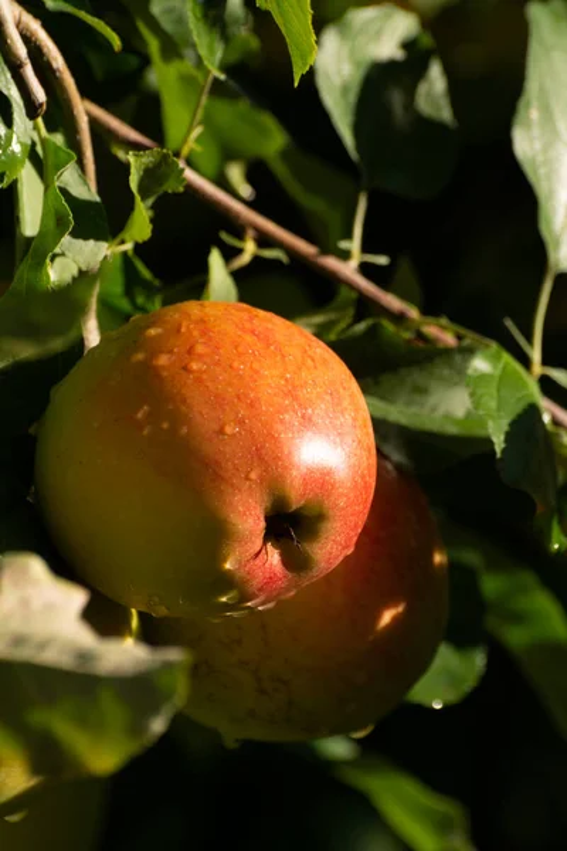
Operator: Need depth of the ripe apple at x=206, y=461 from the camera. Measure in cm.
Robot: That's 35.3 cm.
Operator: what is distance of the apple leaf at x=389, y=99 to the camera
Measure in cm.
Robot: Close to 48.9 cm.
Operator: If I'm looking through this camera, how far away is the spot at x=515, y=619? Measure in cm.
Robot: Its depth is about 51.8 cm.
